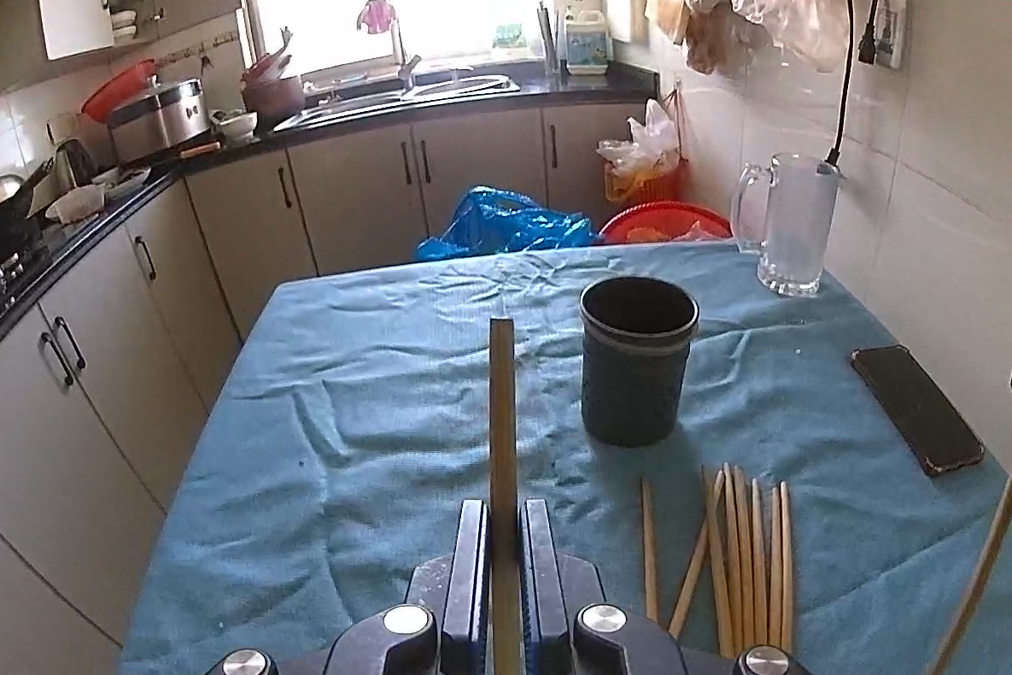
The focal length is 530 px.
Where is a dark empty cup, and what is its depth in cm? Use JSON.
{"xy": [638, 361], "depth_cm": 33.1}
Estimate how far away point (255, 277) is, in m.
1.54
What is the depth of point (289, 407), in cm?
44.0
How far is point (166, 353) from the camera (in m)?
1.20
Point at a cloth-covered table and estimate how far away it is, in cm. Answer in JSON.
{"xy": [337, 408], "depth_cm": 43.5}
